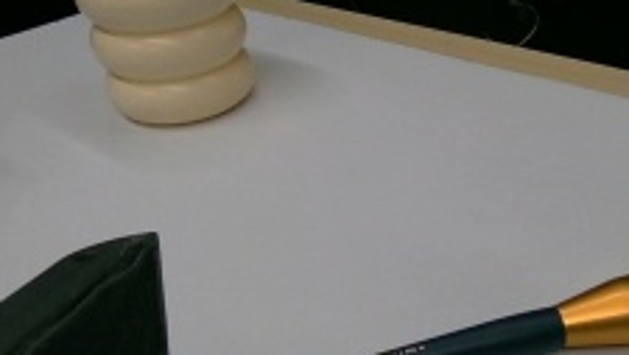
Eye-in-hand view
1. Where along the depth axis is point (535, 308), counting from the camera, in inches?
Point (535, 308) sits about 9.9 inches away.
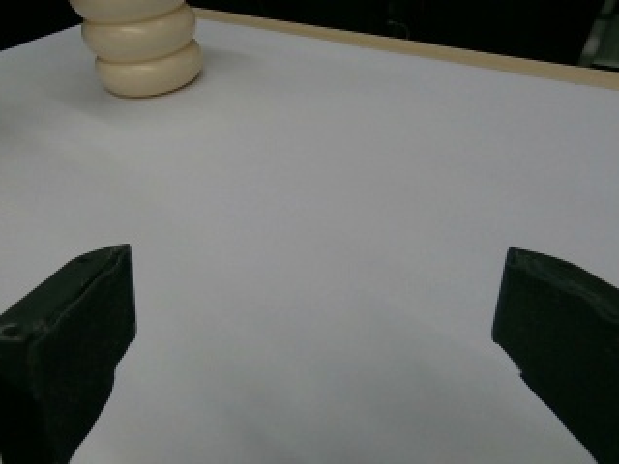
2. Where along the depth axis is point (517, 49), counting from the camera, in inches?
Point (517, 49) sits about 57.8 inches away.
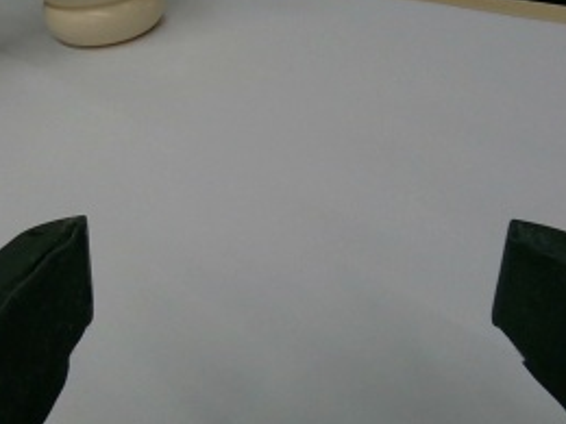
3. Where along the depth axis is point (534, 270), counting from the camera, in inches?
Point (534, 270) sits about 3.3 inches away.
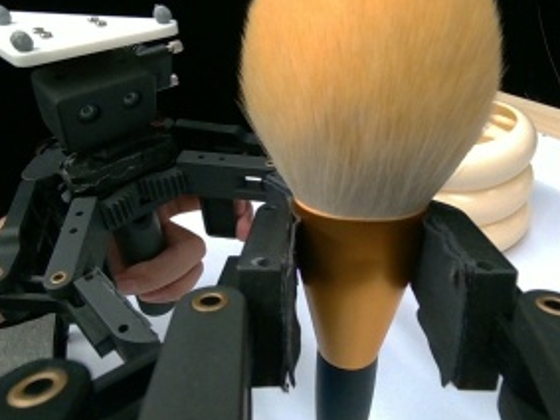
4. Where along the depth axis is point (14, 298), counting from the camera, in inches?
Point (14, 298) sits about 5.9 inches away.
